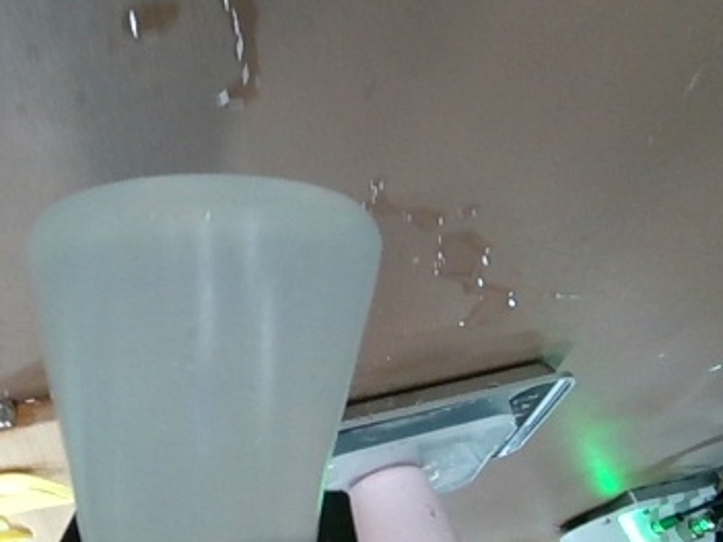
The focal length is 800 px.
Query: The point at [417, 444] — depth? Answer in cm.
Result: 53.7 cm
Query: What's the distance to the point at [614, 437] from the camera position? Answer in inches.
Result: 33.0 in
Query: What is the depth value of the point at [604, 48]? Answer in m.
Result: 0.319 m
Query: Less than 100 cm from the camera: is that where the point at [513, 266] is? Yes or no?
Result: Yes
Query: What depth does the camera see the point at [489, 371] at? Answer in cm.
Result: 57.0 cm
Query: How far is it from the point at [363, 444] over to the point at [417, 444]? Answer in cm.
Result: 4.2 cm
